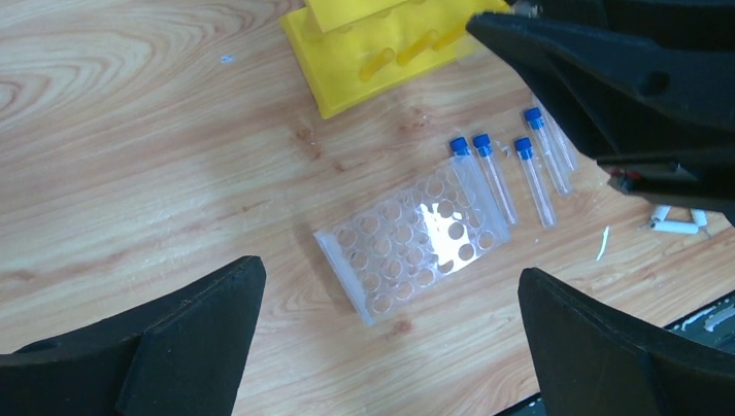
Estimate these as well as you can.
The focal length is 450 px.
As far as I can tell, the spot at pixel (x=609, y=283) is 0.413m from the camera.
Seen from the camera, the spot at pixel (x=534, y=119) lies further off than the spot at pixel (x=497, y=37) by about 0.198m.
Comparing the spot at pixel (x=243, y=410) with the spot at pixel (x=37, y=90), the nearer to the camera is the spot at pixel (x=37, y=90).
The spot at pixel (x=416, y=166) has a depth from the camera of 0.361m.
The segment joining the spot at pixel (x=497, y=37) and the spot at pixel (x=40, y=297) has a length of 0.329m.
